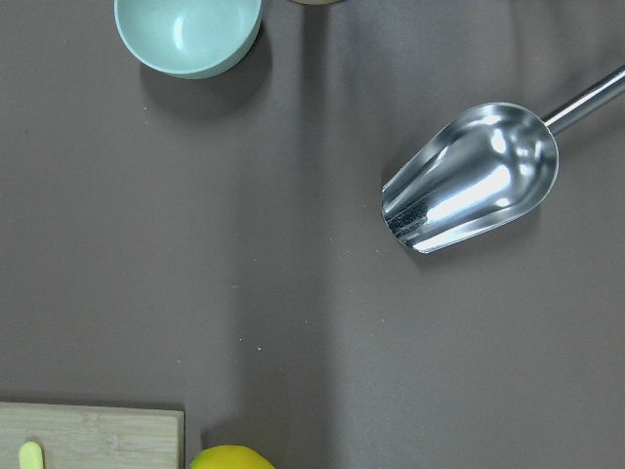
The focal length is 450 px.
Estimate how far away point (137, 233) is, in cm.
44.6
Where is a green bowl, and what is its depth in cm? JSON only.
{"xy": [183, 38], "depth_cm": 44.4}
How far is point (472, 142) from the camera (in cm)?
38.1
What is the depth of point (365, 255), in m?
0.416
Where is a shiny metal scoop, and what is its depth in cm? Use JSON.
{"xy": [486, 170], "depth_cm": 37.9}
